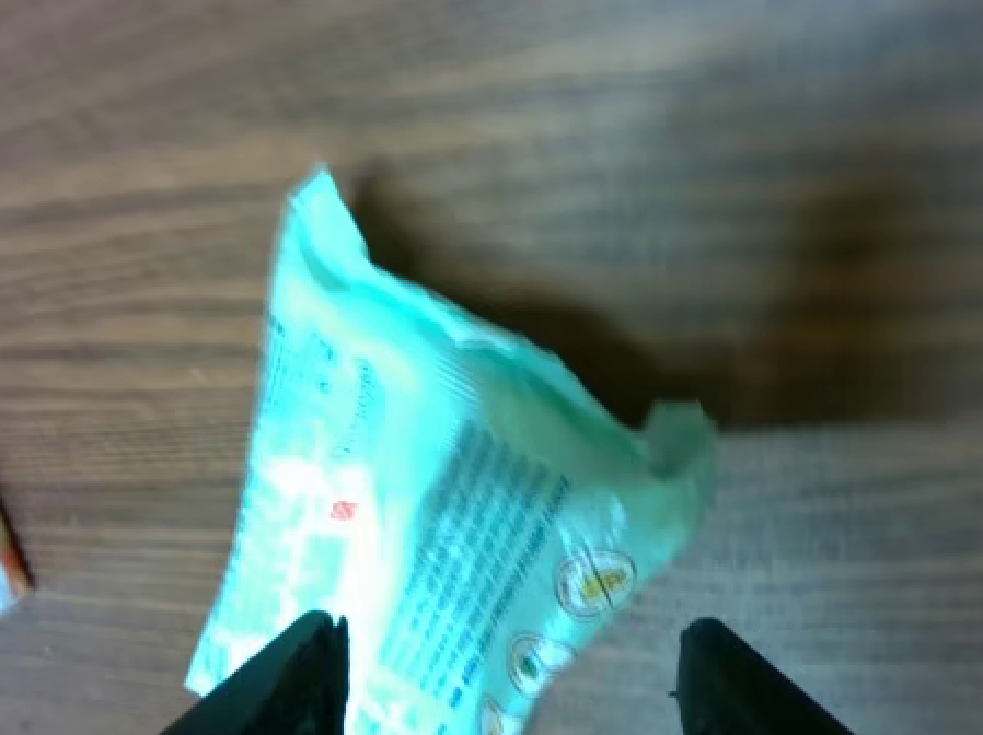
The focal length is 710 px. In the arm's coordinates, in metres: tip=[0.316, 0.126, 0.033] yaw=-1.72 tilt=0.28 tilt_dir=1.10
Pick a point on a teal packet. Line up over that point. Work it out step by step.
Teal packet: pixel (421, 414)
Going straight down, the gripper lands at: (580, 503)
Gap right in the image ≈ -0.023 m
Gap up in the image ≈ 0.022 m
Image right, in the arm's axes = (cos(yaw), sin(yaw)) = (cos(-1.72), sin(-1.72)) = (-0.149, -0.989)
Image up, in the arm's axes = (-sin(yaw), cos(yaw)) = (0.989, -0.149)
Move = gap right · image right + gap up · image up = -0.023 · (-0.149, -0.989) + 0.022 · (0.989, -0.149) = (0.025, 0.019) m
Goal = tip + move = (0.316, 0.126) + (0.025, 0.019) = (0.341, 0.145) m
Length of the move = √(0.025² + 0.019²) = 0.031 m
Lined up before moving (within 0.02 m)? 0.031 ≥ 0.02, so no
